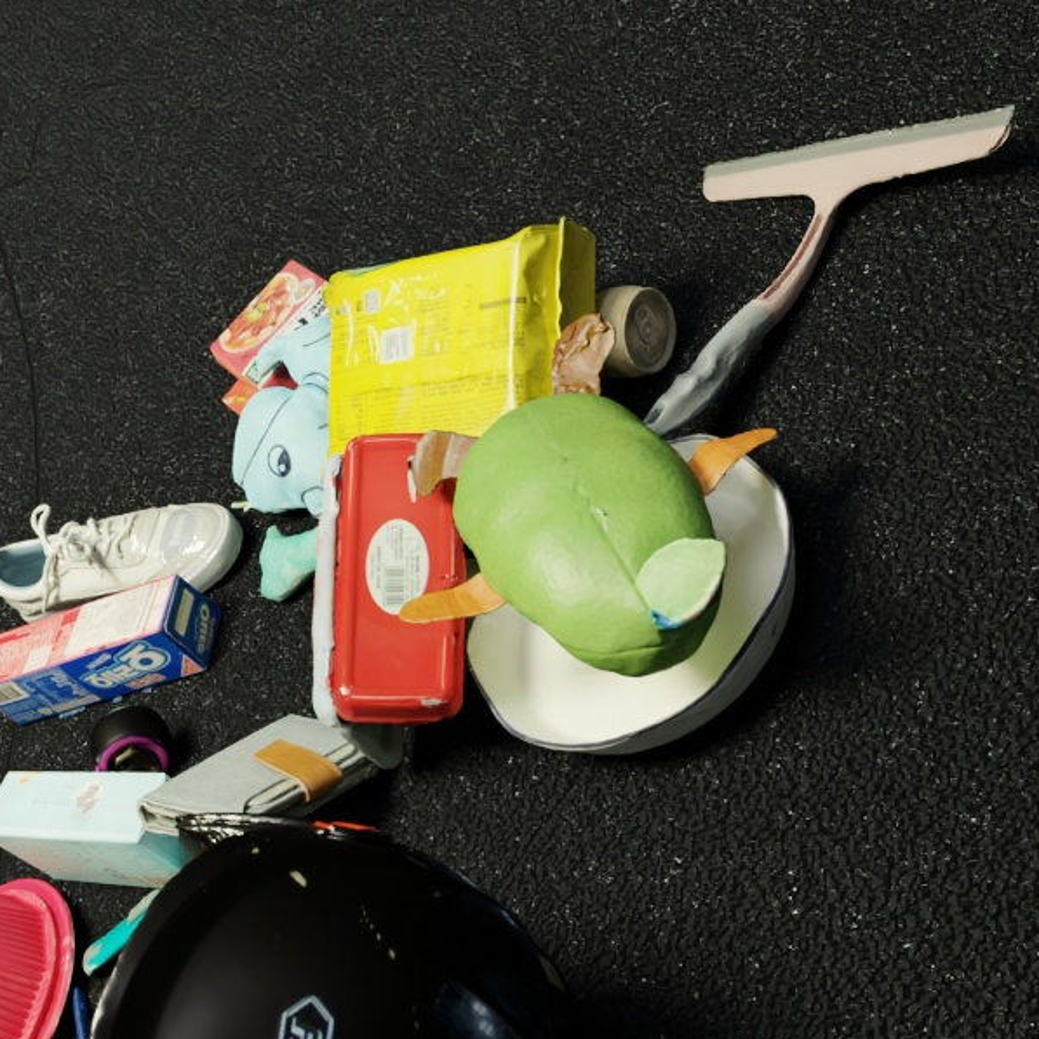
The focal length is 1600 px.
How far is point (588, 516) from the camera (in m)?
0.826
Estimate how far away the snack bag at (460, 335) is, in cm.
106.1
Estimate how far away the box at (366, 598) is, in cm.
98.0
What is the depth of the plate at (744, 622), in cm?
90.4
